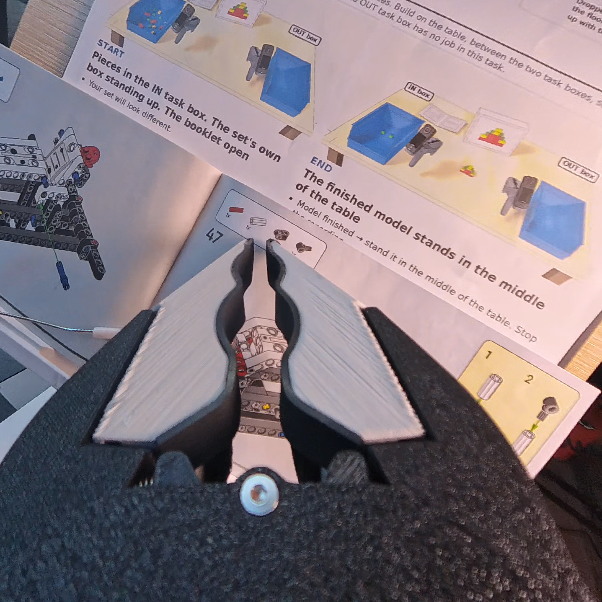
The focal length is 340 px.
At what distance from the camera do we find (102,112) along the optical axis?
153 millimetres

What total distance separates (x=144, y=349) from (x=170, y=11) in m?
0.178

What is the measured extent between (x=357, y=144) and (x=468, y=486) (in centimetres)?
13.9

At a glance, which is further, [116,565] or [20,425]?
[20,425]

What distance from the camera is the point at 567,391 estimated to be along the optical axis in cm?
16.1

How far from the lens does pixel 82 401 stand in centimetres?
6.6

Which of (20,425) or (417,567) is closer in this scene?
(417,567)

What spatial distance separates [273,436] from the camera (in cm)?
16.8

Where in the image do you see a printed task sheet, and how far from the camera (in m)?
[383,50], 0.152 m

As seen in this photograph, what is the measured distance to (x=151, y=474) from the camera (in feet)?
0.198

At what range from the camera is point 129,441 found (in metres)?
0.062

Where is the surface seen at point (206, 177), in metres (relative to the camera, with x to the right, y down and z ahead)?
(-0.047, -0.061, 0.155)

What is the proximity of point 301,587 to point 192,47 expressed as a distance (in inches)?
8.07

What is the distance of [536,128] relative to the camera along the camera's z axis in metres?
0.152

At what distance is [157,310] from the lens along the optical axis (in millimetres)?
93

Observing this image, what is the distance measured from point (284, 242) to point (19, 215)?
0.491 ft

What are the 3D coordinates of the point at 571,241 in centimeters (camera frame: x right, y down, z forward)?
(11.0, -2.6, 15.4)
